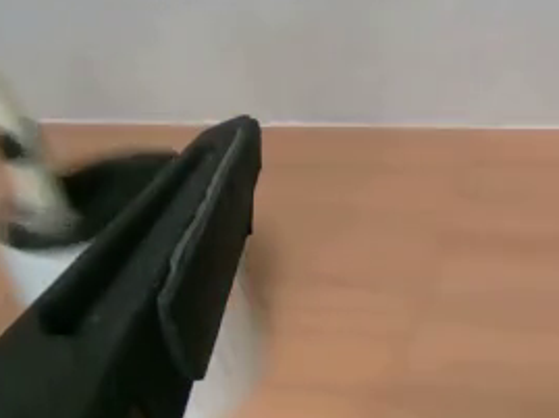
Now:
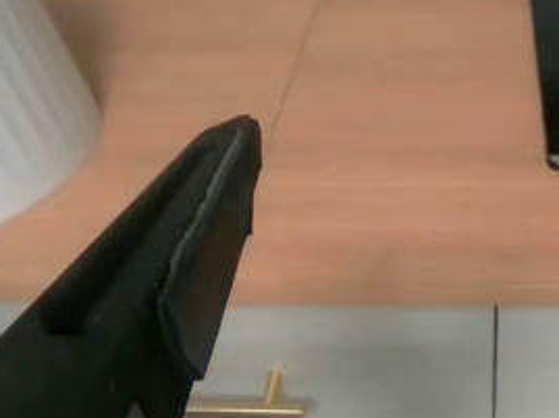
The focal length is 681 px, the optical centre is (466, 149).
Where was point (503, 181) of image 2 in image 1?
out of view
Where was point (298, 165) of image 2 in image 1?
[422, 403]
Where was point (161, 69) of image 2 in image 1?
[315, 301]
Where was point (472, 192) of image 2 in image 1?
out of view
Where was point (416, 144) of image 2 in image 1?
[519, 391]
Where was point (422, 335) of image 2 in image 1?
out of view
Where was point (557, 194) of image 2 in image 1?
out of view
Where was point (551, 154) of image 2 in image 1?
out of view
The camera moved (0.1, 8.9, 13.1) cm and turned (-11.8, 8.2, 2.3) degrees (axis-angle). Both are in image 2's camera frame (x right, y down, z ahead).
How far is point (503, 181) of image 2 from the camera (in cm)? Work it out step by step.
In image 1: out of view, so can't triangulate
Depth ≈ 46.8 cm
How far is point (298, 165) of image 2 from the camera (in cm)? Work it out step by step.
In image 1: (422, 403)
Lens distortion: small
Without the rotation = (422, 403) rotated by (11.8, -8.2, -2.3) degrees = (334, 259)
Disparity in y = 259 - 165 = 94 px
Pixels from centre = 259 - 149 = 110 px
Depth = (focal length * move down - pixels from centre * move ahead) / disparity = (681 * 8.9 - 110 * 13.1) / 94 = (6060.9 - 1441) / 94 = 4619.9 / 94 = 49.1 cm
